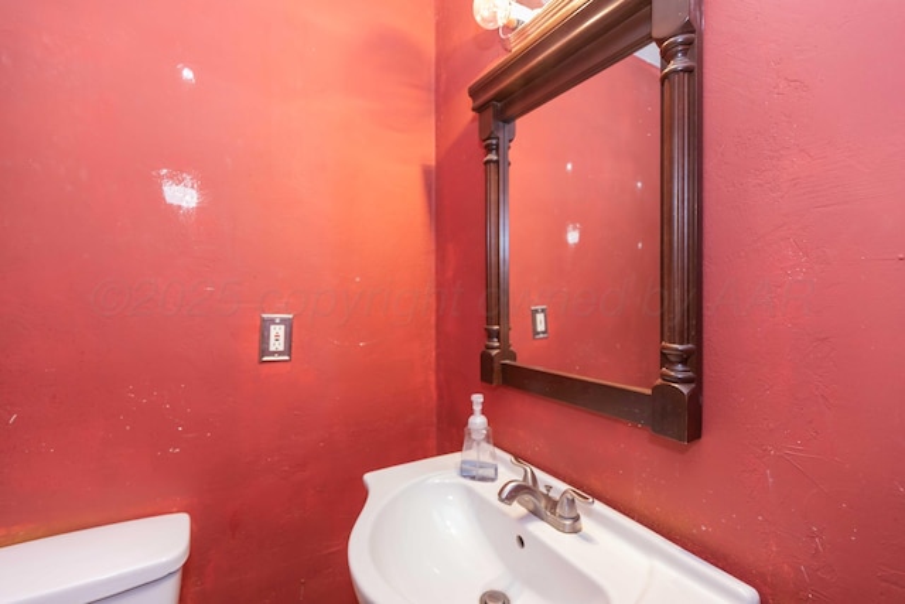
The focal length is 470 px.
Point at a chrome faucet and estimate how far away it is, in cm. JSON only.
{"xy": [545, 501], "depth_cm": 79.0}
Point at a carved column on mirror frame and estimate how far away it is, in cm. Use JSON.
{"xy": [680, 245], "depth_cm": 65.7}
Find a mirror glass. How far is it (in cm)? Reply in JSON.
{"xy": [588, 227], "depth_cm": 88.4}
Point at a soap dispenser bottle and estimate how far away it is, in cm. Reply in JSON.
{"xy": [478, 446], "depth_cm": 95.5}
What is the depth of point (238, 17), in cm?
99.8
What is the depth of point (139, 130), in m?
0.914
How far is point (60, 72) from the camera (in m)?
0.864
